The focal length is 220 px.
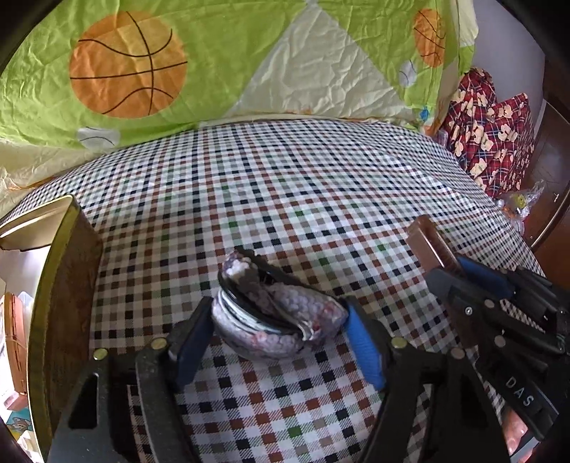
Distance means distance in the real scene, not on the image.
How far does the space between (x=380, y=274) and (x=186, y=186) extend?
0.188 m

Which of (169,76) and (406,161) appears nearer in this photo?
(169,76)

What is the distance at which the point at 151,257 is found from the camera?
0.461 feet

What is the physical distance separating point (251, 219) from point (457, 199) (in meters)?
0.298

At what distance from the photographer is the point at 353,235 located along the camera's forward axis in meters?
0.170

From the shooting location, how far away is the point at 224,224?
0.546 ft

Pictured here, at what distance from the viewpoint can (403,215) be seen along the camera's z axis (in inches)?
7.68

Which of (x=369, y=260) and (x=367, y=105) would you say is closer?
(x=369, y=260)

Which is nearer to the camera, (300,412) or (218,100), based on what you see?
(300,412)

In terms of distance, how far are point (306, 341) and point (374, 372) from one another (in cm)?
3.4

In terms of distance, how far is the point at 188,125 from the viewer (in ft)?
0.852

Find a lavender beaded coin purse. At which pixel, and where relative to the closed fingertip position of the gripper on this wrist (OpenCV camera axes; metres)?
(277,310), offset (0.000, -0.005, -0.037)

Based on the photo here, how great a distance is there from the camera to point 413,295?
5.45 inches

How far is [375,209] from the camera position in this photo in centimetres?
19.5

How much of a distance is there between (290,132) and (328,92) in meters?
0.107

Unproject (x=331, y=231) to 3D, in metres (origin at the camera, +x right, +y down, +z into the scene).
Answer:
(0.042, -0.010, 0.171)

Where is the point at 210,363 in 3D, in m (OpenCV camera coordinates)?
(-0.037, 0.065, 0.102)

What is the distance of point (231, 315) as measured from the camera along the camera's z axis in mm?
92
